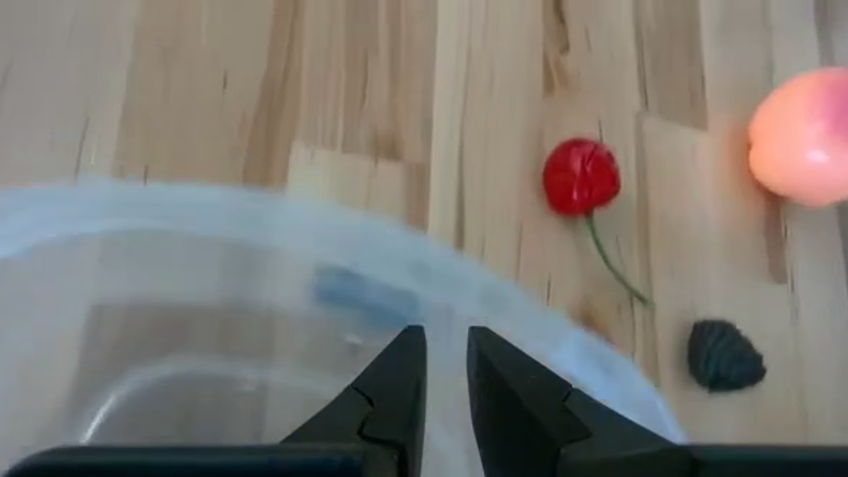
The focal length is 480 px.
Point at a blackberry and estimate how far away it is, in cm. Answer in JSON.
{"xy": [728, 357], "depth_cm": 16.6}
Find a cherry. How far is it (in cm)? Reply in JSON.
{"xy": [583, 176], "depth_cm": 16.0}
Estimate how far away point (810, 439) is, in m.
0.200
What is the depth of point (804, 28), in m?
0.246
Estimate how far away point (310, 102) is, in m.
0.140
